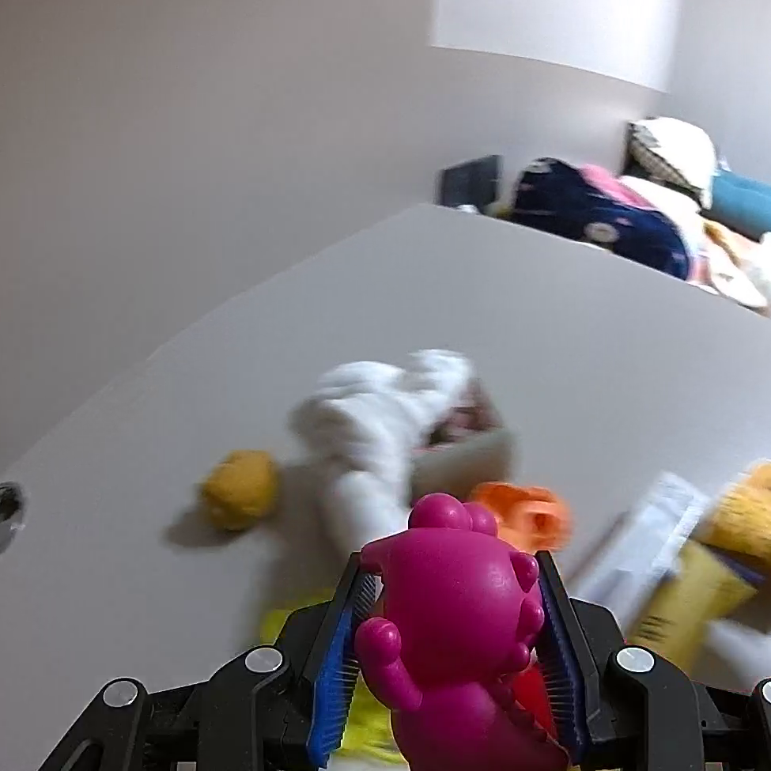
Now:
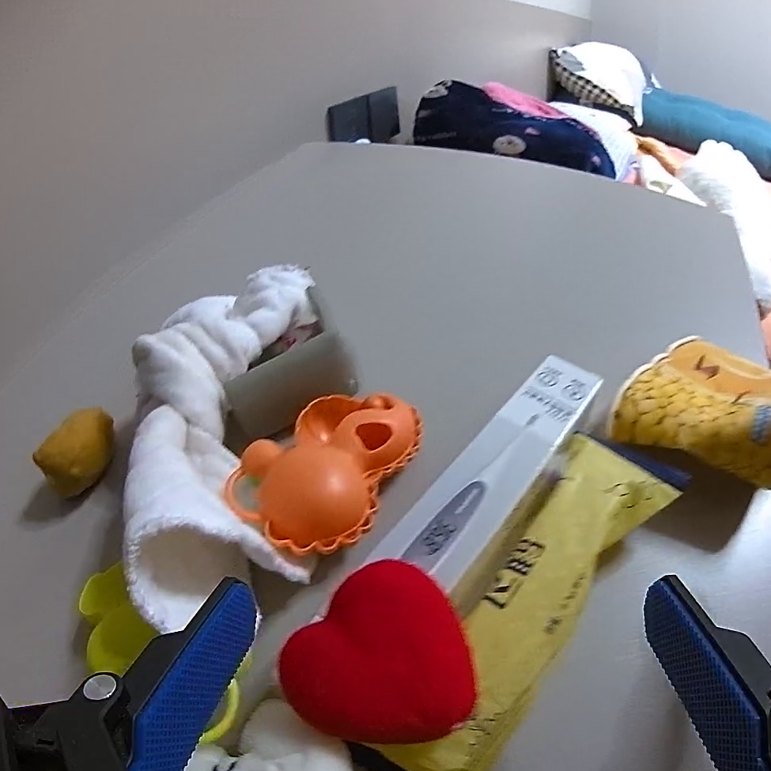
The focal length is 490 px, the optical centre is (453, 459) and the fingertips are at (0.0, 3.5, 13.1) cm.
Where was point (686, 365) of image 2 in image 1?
[763, 486]
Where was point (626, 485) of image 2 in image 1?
[719, 582]
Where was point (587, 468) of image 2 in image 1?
[696, 567]
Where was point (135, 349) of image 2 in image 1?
[326, 411]
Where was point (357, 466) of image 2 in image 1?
[526, 545]
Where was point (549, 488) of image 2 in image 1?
[667, 578]
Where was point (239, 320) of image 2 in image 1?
[409, 396]
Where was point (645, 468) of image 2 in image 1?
[732, 569]
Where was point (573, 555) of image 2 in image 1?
[687, 630]
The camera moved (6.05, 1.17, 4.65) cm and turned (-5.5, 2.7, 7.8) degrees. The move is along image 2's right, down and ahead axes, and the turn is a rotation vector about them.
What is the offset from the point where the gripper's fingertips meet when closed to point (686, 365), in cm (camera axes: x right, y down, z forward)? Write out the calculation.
Same point in image 1: (763, 486)
Lens distortion: too large to triangulate
Depth by eye ≈ 21.1 cm
Right of the camera ≈ 11.1 cm
Down from the camera ≈ -4.5 cm
From the fingertips = (right, down, depth) − fingertips = (11.1, -4.5, 21.1) − (0.0, 3.5, 13.1) = (11.1, -8.0, 8.0) cm
Between the fingers? no
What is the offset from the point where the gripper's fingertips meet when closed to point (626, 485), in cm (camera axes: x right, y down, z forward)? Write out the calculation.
Same point in image 1: (719, 582)
Lens distortion: too large to triangulate
Depth by eye ≈ 15.7 cm
Right of the camera ≈ 5.8 cm
Down from the camera ≈ 0.9 cm
From the fingertips = (right, down, depth) − fingertips = (5.8, 0.9, 15.7) − (0.0, 3.5, 13.1) = (5.8, -2.6, 2.6) cm
Between the fingers? no
